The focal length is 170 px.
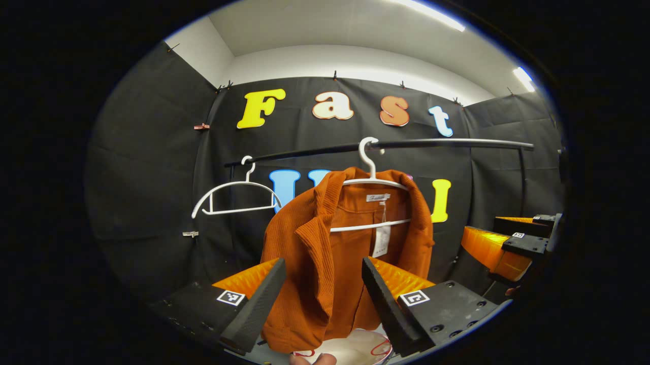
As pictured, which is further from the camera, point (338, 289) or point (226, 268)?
point (226, 268)

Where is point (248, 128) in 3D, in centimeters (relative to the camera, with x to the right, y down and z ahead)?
(-47.9, -40.0, 88.9)

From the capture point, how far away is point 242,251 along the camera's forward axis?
81.4 centimetres

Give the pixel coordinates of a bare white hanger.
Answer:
[228, 199]

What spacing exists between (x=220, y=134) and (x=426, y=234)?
3.918ft

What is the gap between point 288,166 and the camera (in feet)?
2.838

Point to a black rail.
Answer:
(431, 143)

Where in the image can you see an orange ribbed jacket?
(309,263)

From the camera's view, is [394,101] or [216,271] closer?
[216,271]

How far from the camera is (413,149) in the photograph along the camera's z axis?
85.2cm

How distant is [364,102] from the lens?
0.897 metres

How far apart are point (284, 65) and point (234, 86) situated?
0.520 meters

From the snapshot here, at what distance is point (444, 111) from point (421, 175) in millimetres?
653

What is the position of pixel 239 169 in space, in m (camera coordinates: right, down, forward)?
(-0.492, -0.102, 0.856)

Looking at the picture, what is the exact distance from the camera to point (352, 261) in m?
0.332

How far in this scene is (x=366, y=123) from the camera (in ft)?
2.893

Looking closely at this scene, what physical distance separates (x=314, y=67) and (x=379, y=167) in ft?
3.697

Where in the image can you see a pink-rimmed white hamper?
[355, 349]

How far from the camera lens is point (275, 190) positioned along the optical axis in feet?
2.775

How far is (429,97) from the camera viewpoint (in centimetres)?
86.5
